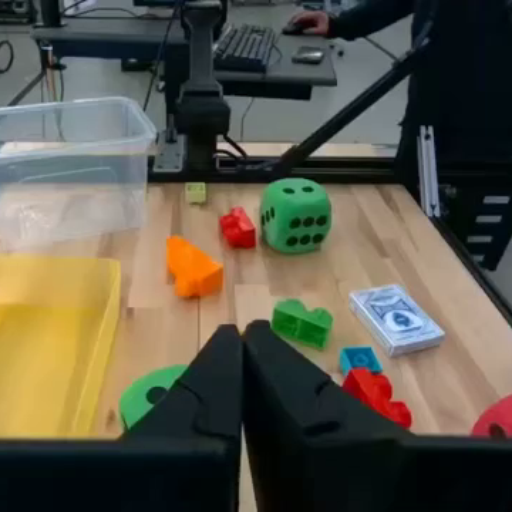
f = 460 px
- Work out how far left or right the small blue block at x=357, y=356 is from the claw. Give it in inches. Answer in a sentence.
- Laterally, the small blue block at x=357, y=356 lies away from the gripper tips by 6.1 inches to the right.
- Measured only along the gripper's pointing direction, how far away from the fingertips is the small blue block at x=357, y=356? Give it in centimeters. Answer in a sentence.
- Counting only the direction the gripper points, the small blue block at x=357, y=356 is ahead of the jaw tips by 30.9 centimeters.
